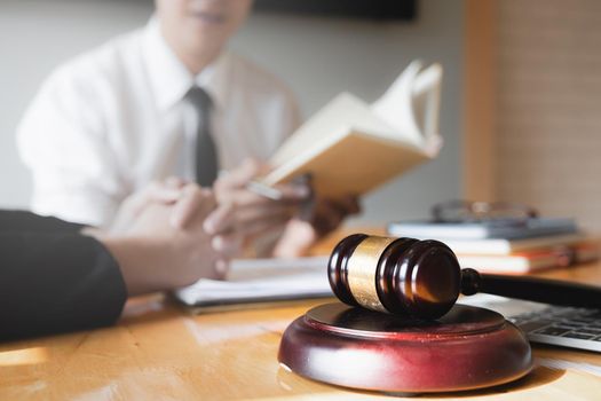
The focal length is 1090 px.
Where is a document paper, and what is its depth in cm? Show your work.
Position in the image: (262, 282)
Edges: (175, 295), (326, 273)
Apparent size = √((326 − 175)² + (295 − 273)²) = 153 px
True size ≈ 13.7 cm
Distance = focal length × true size / apparent size = 1090 × 13.7 / 153 = 97.6 cm
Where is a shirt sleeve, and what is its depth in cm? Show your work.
Position in the image: (70, 150)
Edges: (60, 69), (81, 222)
Apparent size = √((81 − 60)² + (222 − 69)²) = 154 px
True size ≈ 23.0 cm
Distance = focal length × true size / apparent size = 1090 × 23.0 / 154 = 162.8 cm
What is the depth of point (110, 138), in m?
1.668
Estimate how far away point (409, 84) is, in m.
1.252
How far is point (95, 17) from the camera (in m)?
1.667
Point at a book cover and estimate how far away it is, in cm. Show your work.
Position in the image: (482, 229)
Edges: (388, 232), (576, 227)
Apparent size = √((576 − 388)² + (232 − 227)²) = 188 px
True size ≈ 20.6 cm
Distance = focal length × true size / apparent size = 1090 × 20.6 / 188 = 119.4 cm
